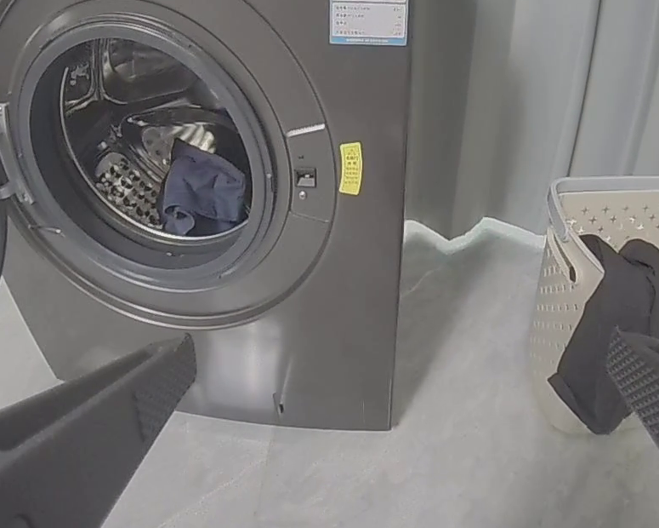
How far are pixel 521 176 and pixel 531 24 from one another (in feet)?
1.247

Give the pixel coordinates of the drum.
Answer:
(130, 189)

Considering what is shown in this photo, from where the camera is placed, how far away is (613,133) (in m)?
0.898

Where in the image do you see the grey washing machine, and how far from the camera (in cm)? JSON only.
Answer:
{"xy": [327, 147], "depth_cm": 41.7}

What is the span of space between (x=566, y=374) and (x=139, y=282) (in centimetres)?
57.5

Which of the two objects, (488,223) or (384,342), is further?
(488,223)

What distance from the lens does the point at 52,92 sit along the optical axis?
47.6 cm

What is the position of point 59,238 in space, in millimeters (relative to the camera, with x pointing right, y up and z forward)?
(-361, 16, 564)

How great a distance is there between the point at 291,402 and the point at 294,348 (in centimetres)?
12.8

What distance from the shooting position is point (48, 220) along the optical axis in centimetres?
55.1

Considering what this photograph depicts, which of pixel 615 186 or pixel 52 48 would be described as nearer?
pixel 52 48

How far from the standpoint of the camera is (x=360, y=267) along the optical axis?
50.1 centimetres

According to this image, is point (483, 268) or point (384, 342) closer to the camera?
point (384, 342)

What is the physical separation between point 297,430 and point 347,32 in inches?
24.54

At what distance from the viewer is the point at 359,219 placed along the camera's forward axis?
46.0 cm

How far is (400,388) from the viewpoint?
80.0cm

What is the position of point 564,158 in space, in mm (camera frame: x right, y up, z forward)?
(553, 224, 936)

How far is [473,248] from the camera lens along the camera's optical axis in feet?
3.567

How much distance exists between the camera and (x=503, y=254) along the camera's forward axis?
106.0 centimetres
